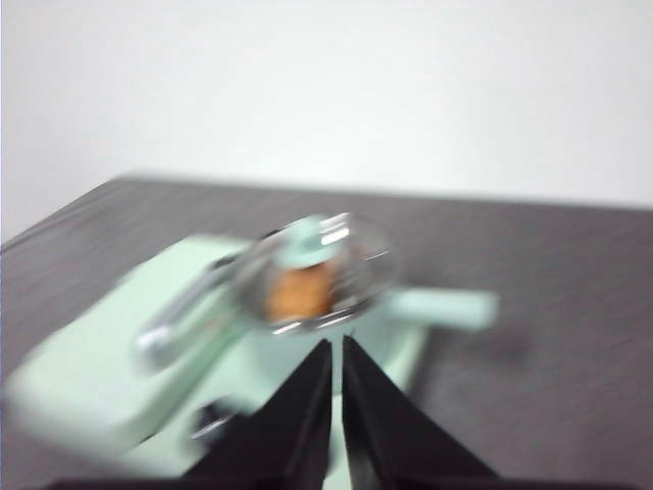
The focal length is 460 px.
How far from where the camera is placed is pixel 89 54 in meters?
0.940

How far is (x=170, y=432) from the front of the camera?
1.328 feet

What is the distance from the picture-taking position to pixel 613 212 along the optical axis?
2.212ft

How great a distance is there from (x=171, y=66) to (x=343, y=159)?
374 mm

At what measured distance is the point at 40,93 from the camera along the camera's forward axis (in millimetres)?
1061

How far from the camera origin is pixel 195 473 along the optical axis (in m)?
0.068

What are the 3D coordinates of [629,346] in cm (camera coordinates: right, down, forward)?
(30.2, 10.6, 47.4)

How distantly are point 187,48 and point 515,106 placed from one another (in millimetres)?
579

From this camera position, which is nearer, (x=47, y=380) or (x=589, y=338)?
(x=47, y=380)

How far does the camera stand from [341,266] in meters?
0.462

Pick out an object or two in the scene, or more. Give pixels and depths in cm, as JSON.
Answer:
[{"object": "steamer", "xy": [429, 307], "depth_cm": 40.2}, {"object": "brown-orange potato", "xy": [298, 291], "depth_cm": 41.4}, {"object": "lid", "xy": [321, 260], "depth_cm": 40.5}]

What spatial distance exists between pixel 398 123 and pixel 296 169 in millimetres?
233

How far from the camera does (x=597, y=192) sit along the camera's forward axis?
0.695m

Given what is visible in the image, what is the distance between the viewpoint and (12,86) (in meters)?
1.085

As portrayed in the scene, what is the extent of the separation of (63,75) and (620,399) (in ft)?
3.754

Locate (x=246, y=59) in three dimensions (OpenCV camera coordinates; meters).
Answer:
(-0.154, -0.321, 0.807)

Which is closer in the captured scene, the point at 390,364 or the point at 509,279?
the point at 390,364

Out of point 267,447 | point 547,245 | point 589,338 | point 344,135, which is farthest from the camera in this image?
point 344,135
